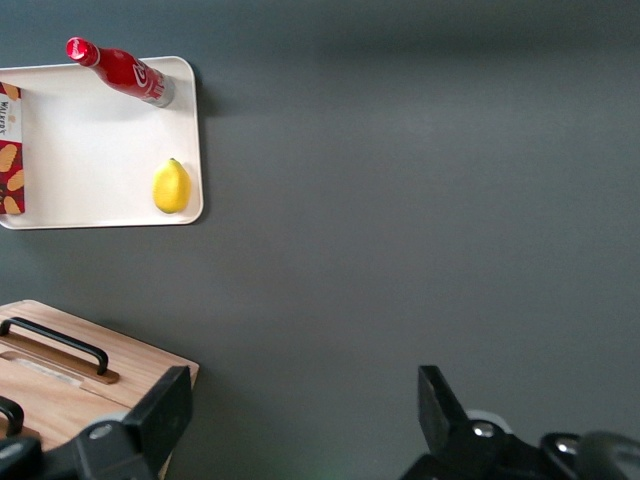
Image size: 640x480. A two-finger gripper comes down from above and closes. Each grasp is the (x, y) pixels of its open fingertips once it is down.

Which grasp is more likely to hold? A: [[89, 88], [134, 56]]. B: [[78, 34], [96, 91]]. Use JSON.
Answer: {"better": "B", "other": "slips"}

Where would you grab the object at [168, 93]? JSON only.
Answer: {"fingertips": [[75, 78], [120, 46]]}

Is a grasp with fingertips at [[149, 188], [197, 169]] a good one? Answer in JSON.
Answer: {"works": true}

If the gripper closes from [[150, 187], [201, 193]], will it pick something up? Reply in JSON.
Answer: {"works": true}

